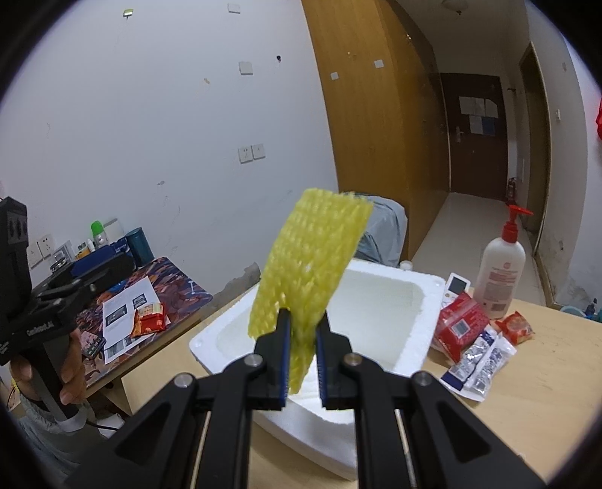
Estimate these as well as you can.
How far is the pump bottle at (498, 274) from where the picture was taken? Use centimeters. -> roughly 25.7 centimeters
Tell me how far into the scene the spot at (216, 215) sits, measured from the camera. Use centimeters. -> roughly 109.5 centimeters
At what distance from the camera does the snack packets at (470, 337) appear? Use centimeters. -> roughly 24.5 centimeters
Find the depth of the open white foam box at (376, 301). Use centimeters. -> roughly 23.4 centimeters
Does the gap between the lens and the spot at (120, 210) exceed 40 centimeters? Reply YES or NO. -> YES
